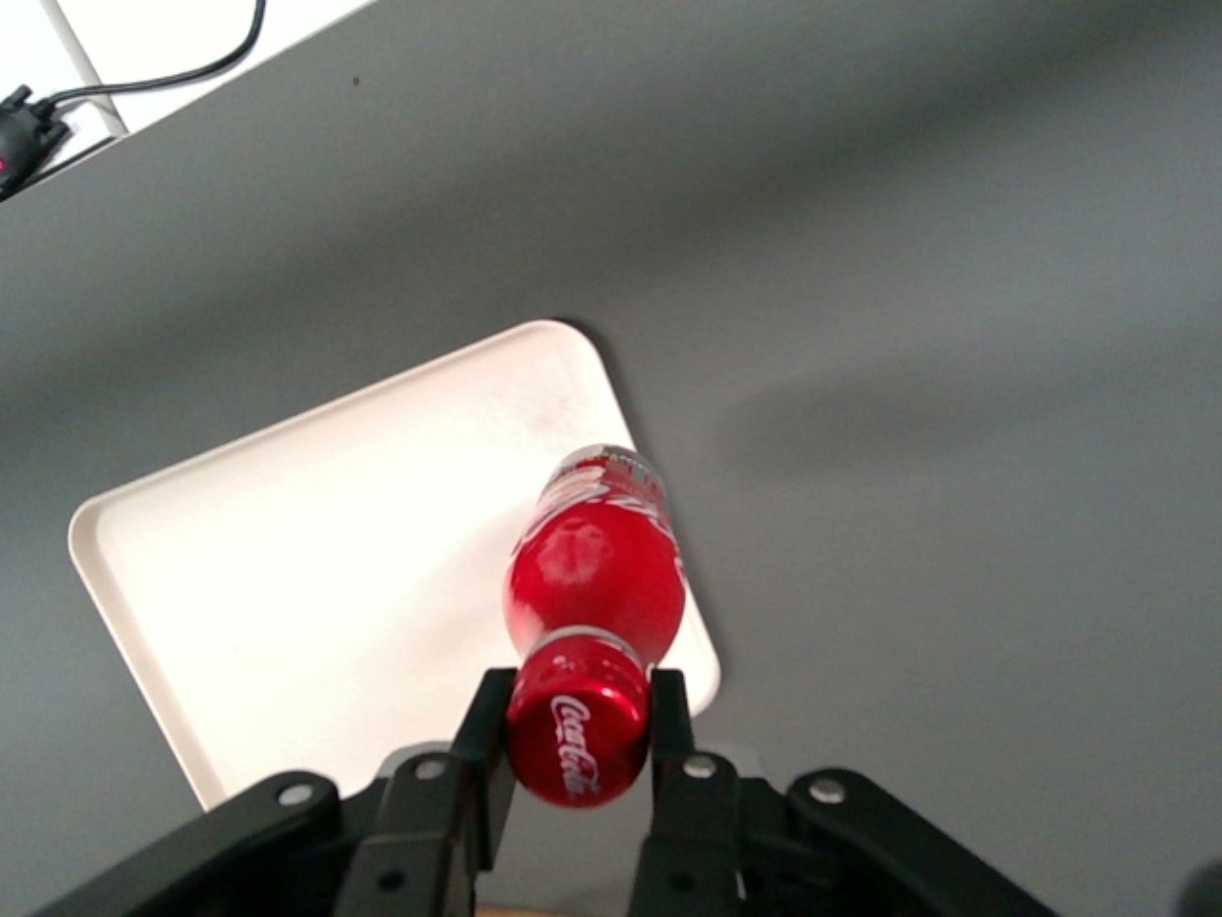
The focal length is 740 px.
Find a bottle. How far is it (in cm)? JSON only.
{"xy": [596, 587], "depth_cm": 17.1}
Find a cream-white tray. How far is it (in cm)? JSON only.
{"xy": [294, 583], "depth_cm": 47.1}
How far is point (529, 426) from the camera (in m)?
0.443
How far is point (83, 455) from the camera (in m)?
0.464
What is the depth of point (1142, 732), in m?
0.456
